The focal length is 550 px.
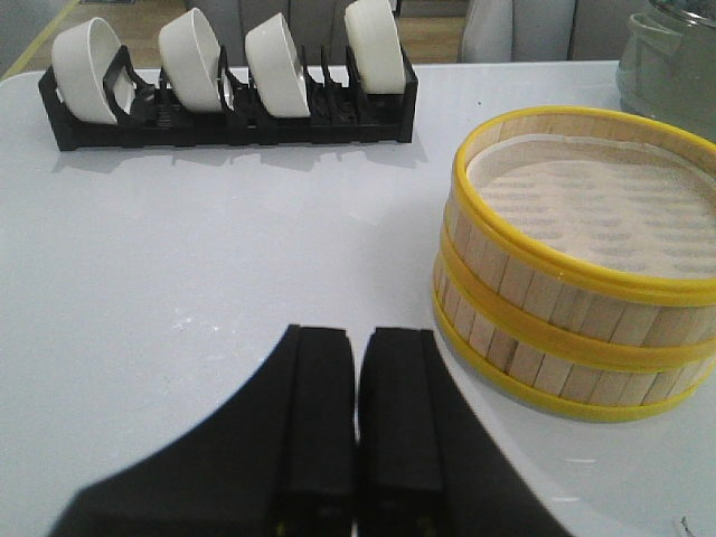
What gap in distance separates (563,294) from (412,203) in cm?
26.6

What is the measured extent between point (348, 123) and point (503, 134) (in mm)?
242

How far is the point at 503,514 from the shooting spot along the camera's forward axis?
0.220ft

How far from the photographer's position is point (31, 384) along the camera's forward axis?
380 mm

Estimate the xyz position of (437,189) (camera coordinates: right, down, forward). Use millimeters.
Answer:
(85, -58, 589)

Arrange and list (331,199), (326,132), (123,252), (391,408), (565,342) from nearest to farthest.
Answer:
(391,408)
(565,342)
(123,252)
(331,199)
(326,132)

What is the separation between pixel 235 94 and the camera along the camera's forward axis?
671 millimetres

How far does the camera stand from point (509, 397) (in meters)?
0.392

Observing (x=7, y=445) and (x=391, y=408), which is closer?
(x=391, y=408)

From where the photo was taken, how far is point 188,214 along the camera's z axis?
539 mm

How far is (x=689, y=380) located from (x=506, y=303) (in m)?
0.137

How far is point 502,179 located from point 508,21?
24.91 inches

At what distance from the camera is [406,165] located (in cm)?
62.6

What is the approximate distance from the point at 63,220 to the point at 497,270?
16.07 inches

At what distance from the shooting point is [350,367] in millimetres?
100

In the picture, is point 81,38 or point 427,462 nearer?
point 427,462

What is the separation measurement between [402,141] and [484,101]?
0.171m

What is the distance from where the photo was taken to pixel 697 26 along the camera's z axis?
622 millimetres

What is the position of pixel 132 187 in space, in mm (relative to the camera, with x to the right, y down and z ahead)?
(-234, -58, 571)

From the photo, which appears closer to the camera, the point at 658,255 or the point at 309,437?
the point at 309,437

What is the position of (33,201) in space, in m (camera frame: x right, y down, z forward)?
(-0.321, -0.041, 0.544)

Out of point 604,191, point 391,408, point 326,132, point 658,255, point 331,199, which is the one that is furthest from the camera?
point 326,132

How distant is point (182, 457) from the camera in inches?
2.85
